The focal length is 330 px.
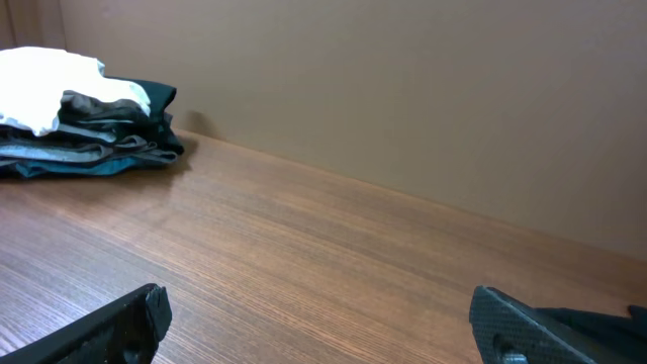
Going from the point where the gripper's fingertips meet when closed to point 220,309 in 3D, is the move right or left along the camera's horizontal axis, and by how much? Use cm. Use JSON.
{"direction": "left", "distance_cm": 9.7}

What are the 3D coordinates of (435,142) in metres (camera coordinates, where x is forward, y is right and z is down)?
(0.565, 0.198, -0.067)

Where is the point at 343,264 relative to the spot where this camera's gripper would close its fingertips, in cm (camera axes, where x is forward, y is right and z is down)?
(31.3, 2.8, 6.9)

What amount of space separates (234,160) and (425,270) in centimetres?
41.9

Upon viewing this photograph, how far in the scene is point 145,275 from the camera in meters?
0.347

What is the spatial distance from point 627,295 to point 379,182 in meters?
0.383

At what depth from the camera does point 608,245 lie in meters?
0.516

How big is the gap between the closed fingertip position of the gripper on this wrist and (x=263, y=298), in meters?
0.268

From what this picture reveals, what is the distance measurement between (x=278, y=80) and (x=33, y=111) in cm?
37.9

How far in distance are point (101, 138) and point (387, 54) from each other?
1.522ft

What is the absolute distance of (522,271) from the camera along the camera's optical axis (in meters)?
0.442

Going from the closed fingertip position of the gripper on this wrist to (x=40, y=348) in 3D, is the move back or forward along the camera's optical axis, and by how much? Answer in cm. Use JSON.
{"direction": "back", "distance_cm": 3.7}

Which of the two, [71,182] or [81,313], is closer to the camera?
[81,313]

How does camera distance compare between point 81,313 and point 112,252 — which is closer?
point 81,313

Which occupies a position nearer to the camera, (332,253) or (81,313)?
(81,313)

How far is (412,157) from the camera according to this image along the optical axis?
590 mm

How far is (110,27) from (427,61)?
72.6cm

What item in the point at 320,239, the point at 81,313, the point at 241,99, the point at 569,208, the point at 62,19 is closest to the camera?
the point at 81,313

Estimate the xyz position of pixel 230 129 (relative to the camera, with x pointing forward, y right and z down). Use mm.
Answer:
(730, -199, -113)

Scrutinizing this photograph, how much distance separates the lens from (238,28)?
2.084 feet

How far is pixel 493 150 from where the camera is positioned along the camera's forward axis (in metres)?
0.533

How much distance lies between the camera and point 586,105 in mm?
464

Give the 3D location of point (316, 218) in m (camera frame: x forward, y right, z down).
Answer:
(0.496, -0.005, 0.057)

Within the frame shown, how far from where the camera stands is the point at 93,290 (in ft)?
1.050

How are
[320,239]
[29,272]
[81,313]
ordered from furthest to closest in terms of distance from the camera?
1. [320,239]
2. [29,272]
3. [81,313]

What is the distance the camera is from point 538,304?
386 millimetres

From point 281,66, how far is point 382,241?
382 mm
